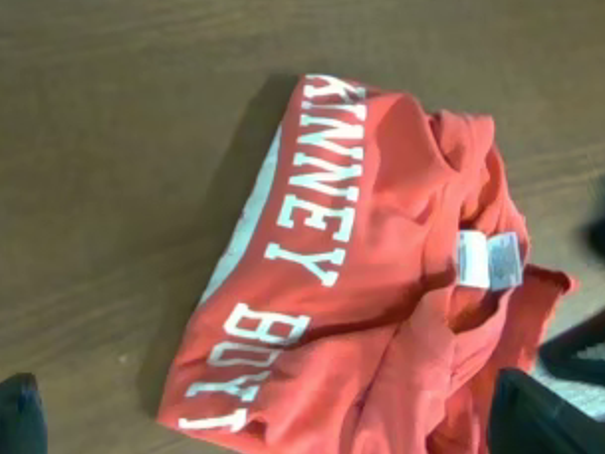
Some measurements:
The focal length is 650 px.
**Question:** Say the depth of the surface at (566, 453).
**Answer:** 0.076 meters.

**Question:** Please tell me the depth of the surface at (201, 217) as seen from the camera.
**Answer:** 0.389 meters.

**Question:** What distance separates the surface at (201, 217) from the surface at (235, 145)?
**Answer:** 0.052 meters.

